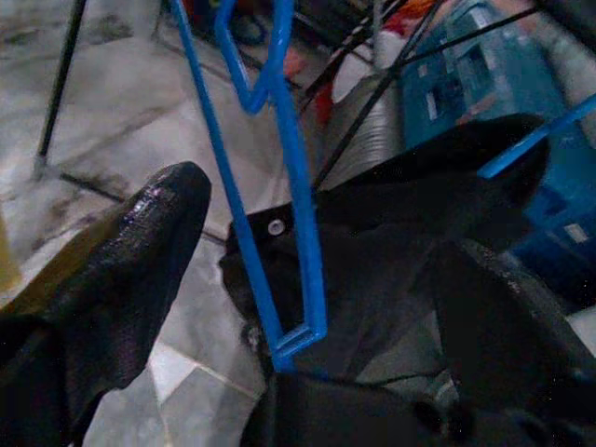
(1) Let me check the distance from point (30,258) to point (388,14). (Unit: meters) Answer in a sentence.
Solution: The Euclidean distance from point (30,258) to point (388,14) measures 1.006 meters.
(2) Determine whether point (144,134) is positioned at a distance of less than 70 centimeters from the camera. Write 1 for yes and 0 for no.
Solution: 0
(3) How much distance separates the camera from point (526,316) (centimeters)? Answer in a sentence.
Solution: From the lens, point (526,316) is about 6.9 centimeters away.
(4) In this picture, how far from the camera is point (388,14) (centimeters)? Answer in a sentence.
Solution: Along the camera's viewing axis, point (388,14) is 97.3 centimeters out.
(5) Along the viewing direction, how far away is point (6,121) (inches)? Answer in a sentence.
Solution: In camera coordinates, point (6,121) has a depth of 32.5 inches.
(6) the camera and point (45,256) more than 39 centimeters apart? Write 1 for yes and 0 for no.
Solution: 1
